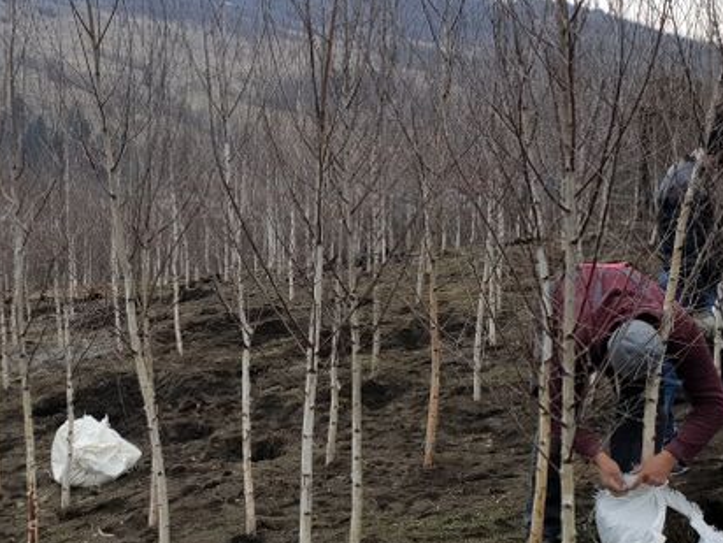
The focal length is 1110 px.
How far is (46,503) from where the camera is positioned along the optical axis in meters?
8.84

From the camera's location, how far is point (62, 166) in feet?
28.2

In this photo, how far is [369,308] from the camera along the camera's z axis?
43.5ft

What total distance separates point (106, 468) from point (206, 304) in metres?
8.22

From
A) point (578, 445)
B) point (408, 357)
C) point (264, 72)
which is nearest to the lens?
point (578, 445)

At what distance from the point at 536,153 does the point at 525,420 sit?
319 centimetres

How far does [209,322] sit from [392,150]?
27.0 ft

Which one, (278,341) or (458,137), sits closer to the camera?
(458,137)

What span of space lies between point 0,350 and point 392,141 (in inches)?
159

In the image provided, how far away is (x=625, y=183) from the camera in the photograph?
821cm

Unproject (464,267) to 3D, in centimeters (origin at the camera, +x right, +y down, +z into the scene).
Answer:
(139, -4, 1585)

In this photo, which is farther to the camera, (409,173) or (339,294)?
(409,173)

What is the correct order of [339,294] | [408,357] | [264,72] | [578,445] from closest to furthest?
1. [578,445]
2. [339,294]
3. [264,72]
4. [408,357]

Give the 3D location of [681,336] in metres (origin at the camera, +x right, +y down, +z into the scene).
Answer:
(1.45, 0.30, 5.43)

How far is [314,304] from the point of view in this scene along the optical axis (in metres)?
5.60

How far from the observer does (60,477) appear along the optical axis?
29.2ft

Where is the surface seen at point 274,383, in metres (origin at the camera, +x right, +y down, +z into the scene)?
(-0.86, 1.11, 11.02)

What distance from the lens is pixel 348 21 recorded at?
19.7 ft

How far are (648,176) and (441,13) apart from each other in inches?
105

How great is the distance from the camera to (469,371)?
410 inches

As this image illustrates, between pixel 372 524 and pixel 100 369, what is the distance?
6915 millimetres

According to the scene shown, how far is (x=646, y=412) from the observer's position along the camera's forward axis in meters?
5.83

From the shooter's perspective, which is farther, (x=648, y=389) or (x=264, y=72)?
(x=264, y=72)
